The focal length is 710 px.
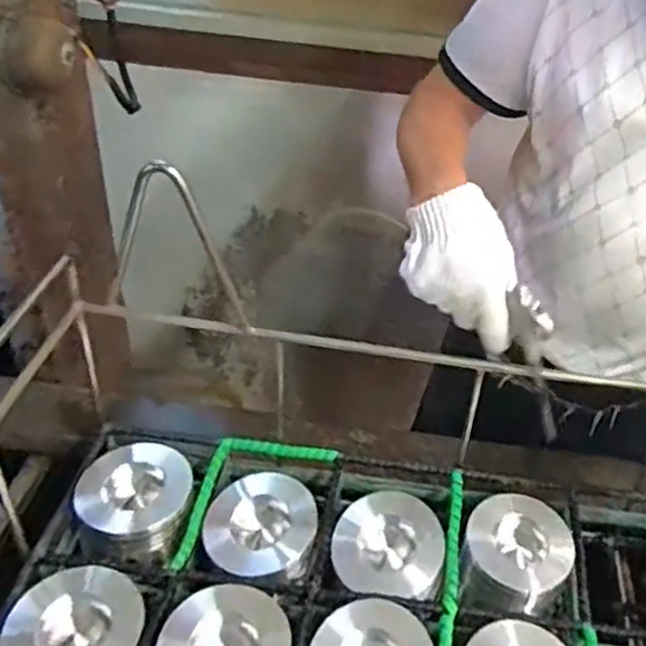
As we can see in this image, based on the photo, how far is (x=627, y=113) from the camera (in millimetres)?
644

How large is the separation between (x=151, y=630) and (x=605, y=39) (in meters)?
0.69

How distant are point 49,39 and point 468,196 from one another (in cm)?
48.4

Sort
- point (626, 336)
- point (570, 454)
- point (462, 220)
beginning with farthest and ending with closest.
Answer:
point (570, 454), point (626, 336), point (462, 220)

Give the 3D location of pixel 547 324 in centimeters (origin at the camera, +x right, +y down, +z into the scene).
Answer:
(20.4, -0.1, 62.6)

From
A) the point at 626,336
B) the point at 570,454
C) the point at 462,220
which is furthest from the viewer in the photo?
the point at 570,454

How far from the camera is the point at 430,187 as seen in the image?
2.195 ft

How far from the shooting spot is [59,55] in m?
0.77

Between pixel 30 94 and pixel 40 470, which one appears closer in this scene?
pixel 30 94

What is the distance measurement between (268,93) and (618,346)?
27.42 inches

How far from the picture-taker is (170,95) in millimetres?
1078

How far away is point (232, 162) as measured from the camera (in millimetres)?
1200

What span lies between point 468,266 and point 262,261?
2.372 feet

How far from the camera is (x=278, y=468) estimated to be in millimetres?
845

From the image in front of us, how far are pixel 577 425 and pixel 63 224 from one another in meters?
0.67

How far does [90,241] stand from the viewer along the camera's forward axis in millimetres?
988

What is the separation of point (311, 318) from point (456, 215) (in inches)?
29.72

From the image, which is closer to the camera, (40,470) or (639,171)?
(639,171)

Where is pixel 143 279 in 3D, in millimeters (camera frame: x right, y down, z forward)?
(-301, -83, 1291)

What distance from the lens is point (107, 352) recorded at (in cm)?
111.9

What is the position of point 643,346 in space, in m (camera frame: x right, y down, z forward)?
(0.342, 0.024, 0.726)

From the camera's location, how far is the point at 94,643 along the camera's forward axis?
2.255 feet
